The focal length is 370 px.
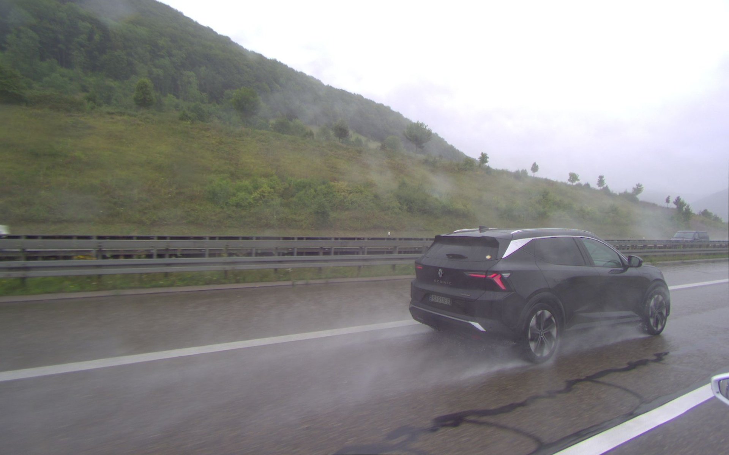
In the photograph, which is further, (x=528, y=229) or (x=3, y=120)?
(x=528, y=229)

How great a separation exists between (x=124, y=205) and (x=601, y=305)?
31942mm

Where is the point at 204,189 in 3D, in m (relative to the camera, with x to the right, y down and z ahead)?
(-15.49, -3.78, 35.47)

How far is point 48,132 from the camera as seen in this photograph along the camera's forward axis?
38.1m

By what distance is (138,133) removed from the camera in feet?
145

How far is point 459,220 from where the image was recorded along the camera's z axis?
4599 centimetres

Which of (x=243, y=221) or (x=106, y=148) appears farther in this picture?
(x=106, y=148)

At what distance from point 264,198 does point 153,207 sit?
9563mm

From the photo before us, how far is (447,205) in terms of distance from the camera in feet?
154

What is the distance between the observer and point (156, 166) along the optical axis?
37.0 m

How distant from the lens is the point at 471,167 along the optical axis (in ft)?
255

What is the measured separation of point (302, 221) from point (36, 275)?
26.9 metres

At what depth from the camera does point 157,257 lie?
1031 centimetres

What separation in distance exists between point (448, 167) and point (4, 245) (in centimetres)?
7031

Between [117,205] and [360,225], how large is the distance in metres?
20.5

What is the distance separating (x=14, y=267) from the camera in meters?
7.41

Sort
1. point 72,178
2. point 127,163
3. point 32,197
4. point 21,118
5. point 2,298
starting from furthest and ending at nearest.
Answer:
point 21,118
point 127,163
point 72,178
point 32,197
point 2,298

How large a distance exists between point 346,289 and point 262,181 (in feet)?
121

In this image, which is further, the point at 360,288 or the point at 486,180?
the point at 486,180

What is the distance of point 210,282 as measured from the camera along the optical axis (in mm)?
9276

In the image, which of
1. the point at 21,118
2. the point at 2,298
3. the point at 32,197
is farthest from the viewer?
the point at 21,118

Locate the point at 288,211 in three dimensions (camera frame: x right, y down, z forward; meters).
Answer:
(-7.54, -1.77, 35.65)

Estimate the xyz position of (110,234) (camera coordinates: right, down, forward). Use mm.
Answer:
(-6658, 93, 9701)
